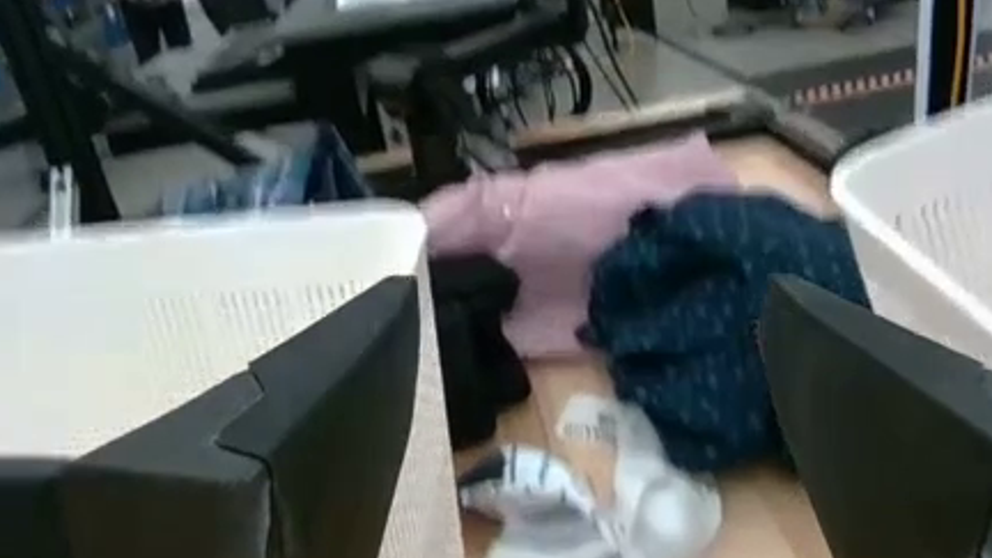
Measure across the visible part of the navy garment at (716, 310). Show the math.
True size ≈ 15.6 cm
Endpoints: (652, 422), (780, 201)
Size in pixels = sqrt((780 - 652)^2 + (422 - 201)^2) = 255 px
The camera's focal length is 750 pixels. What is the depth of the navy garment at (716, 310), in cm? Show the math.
Distance from the camera = focal length * true size / size in pixels = 750 * 15.6 / 255 = 45.9 cm
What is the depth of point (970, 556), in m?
0.064
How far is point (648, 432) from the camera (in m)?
0.426
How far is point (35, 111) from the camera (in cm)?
71.8
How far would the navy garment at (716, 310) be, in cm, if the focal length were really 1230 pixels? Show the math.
Distance from the camera = focal length * true size / size in pixels = 1230 * 15.6 / 255 = 75.2 cm
